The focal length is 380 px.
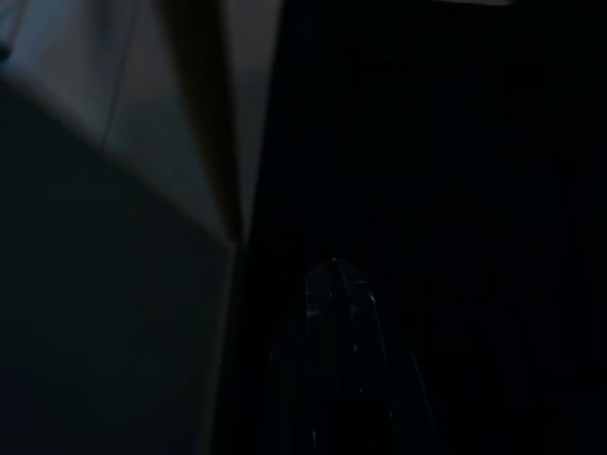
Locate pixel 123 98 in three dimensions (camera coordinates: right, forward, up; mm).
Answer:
(-374, 787, 272)

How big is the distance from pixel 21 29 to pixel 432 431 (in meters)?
1.106

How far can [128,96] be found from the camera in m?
0.788

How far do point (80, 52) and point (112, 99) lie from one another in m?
0.143

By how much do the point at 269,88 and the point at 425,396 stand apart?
772 millimetres

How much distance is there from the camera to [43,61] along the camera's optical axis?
0.811 metres

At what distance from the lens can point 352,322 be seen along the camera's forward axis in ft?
0.249

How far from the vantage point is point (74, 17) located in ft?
2.741

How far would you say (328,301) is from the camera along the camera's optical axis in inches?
3.22

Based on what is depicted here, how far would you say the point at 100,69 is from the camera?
80.5 centimetres

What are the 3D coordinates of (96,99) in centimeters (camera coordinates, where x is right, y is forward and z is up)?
(-43.4, 79.0, 27.2)

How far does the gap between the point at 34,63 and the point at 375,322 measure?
39.91 inches

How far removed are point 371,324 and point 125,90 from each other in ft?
2.852

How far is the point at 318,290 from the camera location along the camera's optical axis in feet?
0.281

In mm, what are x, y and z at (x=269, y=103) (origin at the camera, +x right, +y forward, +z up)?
(-63, 757, 249)

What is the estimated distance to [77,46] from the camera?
81.8 cm

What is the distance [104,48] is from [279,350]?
0.947m

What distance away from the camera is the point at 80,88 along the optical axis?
79.6 cm
